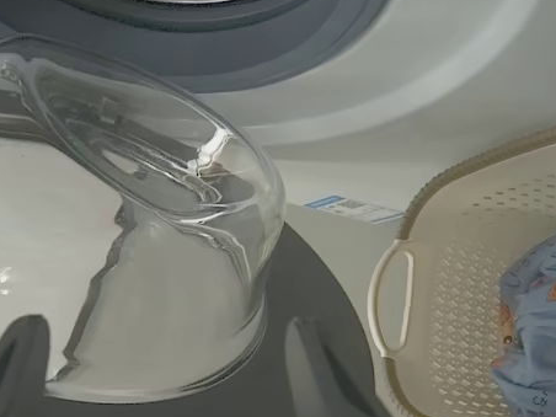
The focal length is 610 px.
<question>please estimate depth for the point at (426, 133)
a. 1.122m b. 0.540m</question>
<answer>b.</answer>
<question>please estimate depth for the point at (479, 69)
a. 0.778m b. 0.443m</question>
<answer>b.</answer>
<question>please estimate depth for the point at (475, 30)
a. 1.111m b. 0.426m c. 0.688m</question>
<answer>b.</answer>
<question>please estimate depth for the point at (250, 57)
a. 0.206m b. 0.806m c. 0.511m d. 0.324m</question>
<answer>c.</answer>
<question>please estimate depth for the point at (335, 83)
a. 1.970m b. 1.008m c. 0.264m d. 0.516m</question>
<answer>d.</answer>
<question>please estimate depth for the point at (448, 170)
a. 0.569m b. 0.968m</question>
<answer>a.</answer>
